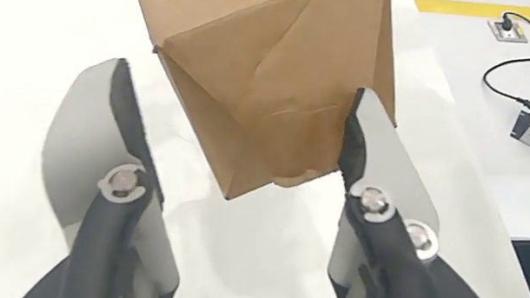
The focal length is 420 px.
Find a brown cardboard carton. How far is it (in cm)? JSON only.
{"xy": [268, 46], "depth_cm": 12.3}
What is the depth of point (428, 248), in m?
0.08
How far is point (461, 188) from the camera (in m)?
0.40
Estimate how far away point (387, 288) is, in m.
0.07
